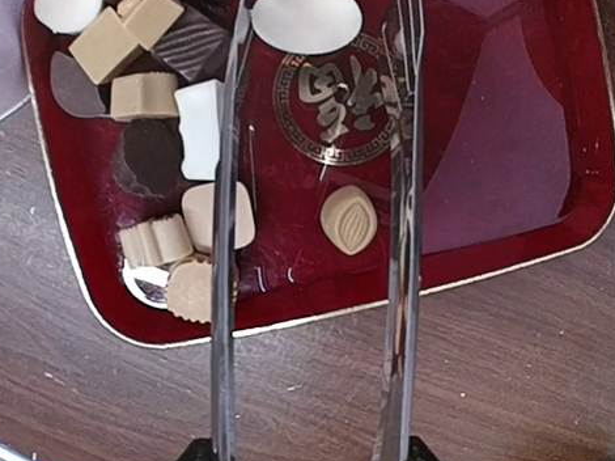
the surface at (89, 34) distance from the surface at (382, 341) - 18.0 cm
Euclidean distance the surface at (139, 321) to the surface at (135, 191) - 5.8 cm
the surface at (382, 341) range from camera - 20.0 cm
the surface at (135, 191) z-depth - 15.4 cm
